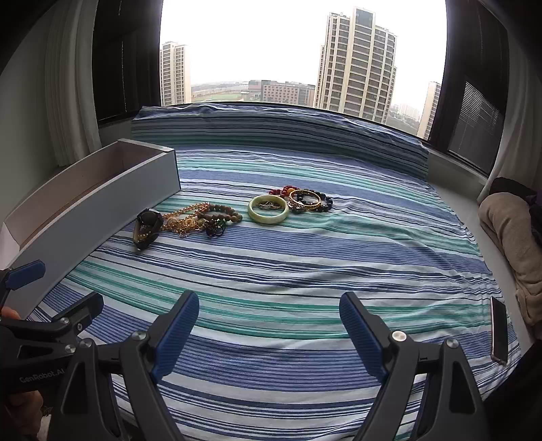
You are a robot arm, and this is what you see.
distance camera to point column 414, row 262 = 31.7 cm
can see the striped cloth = YES
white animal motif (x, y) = no white animal motif in this image
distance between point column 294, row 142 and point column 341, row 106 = 30.2 cm
